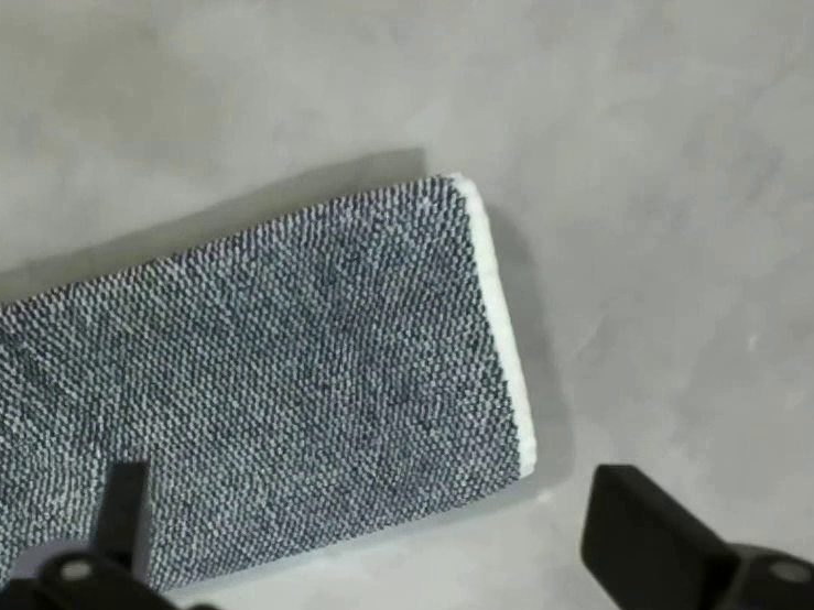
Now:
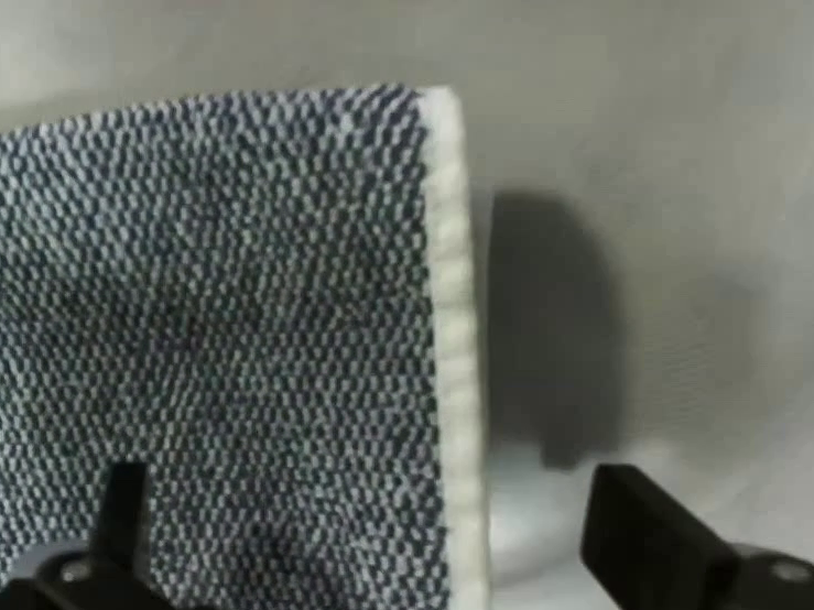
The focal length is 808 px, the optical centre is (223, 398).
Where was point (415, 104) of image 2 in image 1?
[454, 186]
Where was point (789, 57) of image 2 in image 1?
[581, 118]
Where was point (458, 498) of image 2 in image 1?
[506, 365]
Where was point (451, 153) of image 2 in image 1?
[477, 206]
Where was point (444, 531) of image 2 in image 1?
[502, 382]
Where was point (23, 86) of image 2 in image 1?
[194, 201]
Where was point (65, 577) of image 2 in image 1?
on the gripper
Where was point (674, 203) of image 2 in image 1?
[545, 196]
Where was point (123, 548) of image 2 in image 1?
on the gripper
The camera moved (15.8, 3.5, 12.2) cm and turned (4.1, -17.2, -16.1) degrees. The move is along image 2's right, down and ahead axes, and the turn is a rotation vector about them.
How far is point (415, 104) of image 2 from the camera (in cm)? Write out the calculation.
Match in image 1: (454, 186)
Lens distortion: small
Corrected for the turn = (454, 186) rotated by (-4.1, 17.2, 16.1) degrees = (794, 338)
Disparity in x = 794 - 415 = 379 px
Pixels from centre = 794 - 223 = 571 px
Depth = (focal length * move right - pixels from centre * move ahead) / disparity = (808 * 15.8 - 571 * 12.2) / 379 = (12766.4 - 6966.2) / 379 = 5800.2 / 379 = 15.3 cm
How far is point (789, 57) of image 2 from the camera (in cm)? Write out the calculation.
Match in image 1: (581, 118)
Lens distortion: small
Corrected for the turn = (581, 118) rotated by (-4.1, 17.2, 16.1) degrees = (989, 296)
Disparity in y = 296 - 57 = 239 px
Pixels from centre = 296 - 398 = -102 px
Depth = (focal length * move down - pixels from centre * move ahead) / disparity = (808 * 3.5 - (-102) * 12.2) / 239 = (2828 - (-1244.4)) / 239 = 4072.4 / 239 = 17.0 cm
